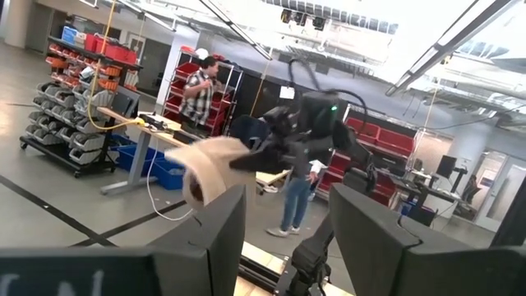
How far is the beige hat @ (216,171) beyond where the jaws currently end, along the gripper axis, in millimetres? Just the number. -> 305
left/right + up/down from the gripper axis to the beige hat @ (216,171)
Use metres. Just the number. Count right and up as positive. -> -0.091, -0.127
